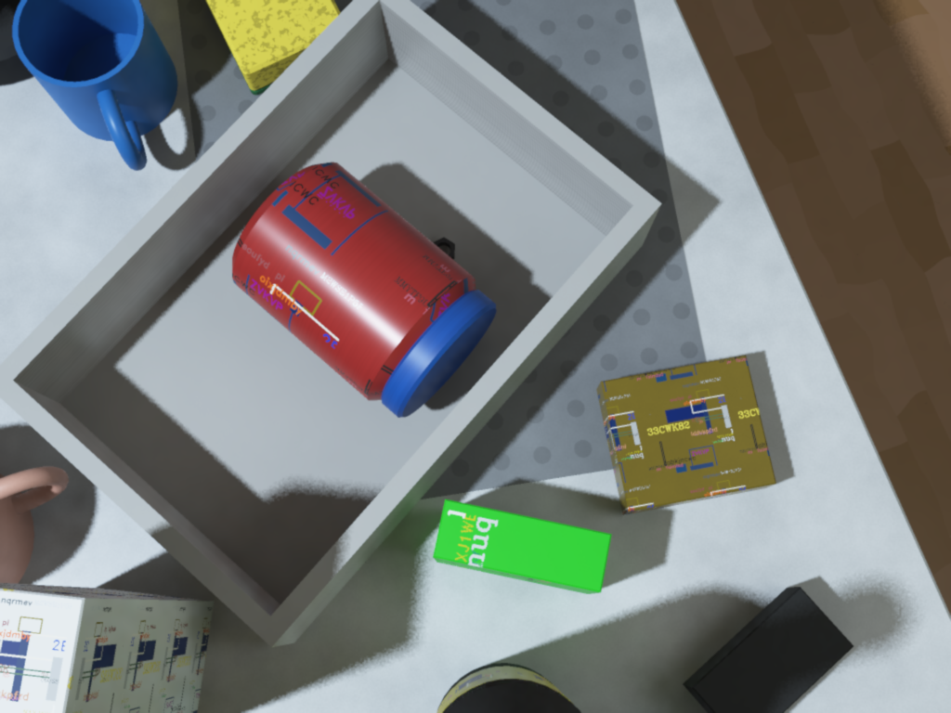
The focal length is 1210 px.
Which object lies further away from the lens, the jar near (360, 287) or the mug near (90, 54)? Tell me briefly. The mug is further.
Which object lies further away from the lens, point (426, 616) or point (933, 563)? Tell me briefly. Point (933, 563) is further.
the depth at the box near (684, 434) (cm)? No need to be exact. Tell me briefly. That's 66 cm.
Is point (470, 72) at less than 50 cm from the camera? no
